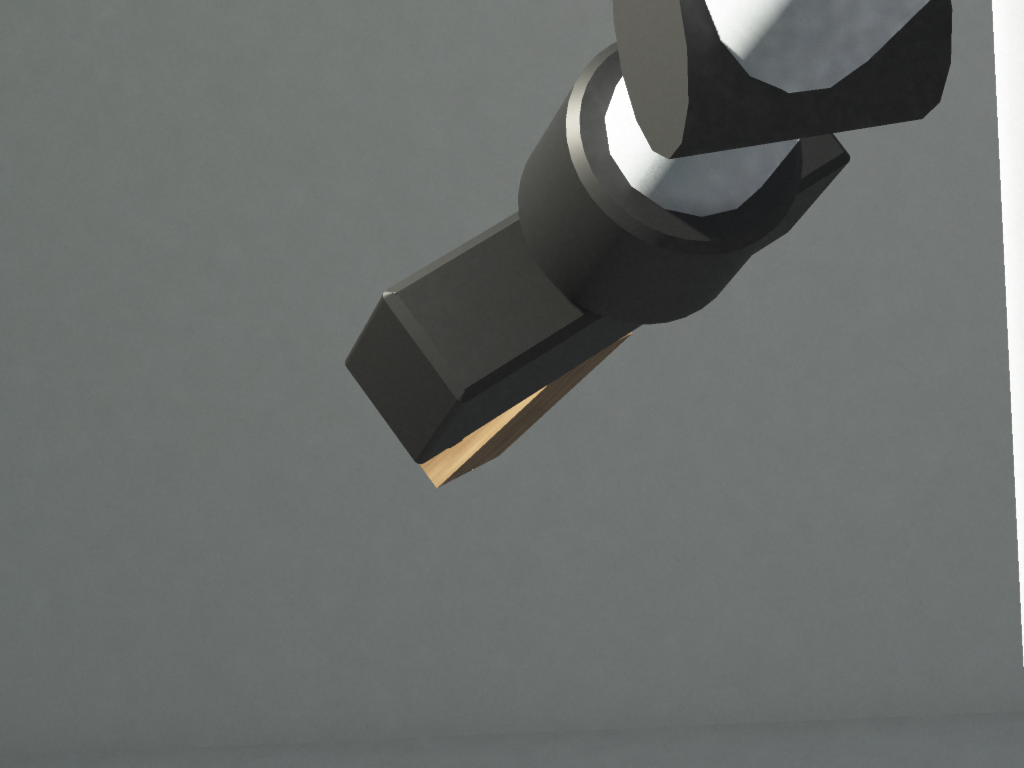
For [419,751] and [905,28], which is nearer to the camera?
[905,28]

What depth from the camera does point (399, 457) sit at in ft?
11.996

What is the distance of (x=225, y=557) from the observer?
147.14 inches

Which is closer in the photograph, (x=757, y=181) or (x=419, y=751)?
(x=757, y=181)

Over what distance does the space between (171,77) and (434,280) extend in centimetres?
283.9

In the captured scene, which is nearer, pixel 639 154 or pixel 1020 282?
pixel 1020 282

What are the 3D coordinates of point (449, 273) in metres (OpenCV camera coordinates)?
(-0.018, -0.032, 0.782)

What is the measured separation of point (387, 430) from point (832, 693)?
70.0 cm

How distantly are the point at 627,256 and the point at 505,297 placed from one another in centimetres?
4.8

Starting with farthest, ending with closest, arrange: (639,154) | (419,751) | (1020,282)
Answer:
(419,751) → (639,154) → (1020,282)

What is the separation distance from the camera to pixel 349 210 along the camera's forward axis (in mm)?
3573

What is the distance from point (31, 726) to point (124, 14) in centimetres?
103.9

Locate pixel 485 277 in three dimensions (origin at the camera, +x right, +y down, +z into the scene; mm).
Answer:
(-8, -31, 785)

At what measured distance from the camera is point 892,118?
27.31 inches

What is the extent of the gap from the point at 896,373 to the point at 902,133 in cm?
31.7

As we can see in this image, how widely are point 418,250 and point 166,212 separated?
346 mm

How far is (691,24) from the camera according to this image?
65.5cm

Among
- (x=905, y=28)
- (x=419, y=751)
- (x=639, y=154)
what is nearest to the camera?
(x=905, y=28)

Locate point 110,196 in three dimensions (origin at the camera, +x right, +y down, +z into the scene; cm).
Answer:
(-53.9, -25.2, 362.1)

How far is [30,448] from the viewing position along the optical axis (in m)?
3.740

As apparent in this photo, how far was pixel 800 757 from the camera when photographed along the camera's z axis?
11.641 feet

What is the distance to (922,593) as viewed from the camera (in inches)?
141.35

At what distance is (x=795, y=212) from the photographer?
0.857 m
